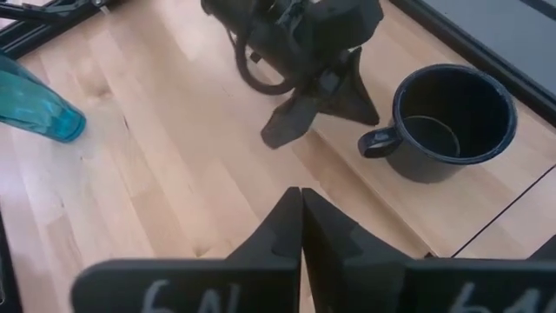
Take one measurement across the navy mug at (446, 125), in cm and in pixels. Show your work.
Physical size ≈ 12.3 cm
Opposite edges: (408, 177), (484, 74)
Apparent size = √((484 - 408)² + (177 - 74)²) = 128 px
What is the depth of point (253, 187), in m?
0.393
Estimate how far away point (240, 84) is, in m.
0.463
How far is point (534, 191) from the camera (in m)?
0.310
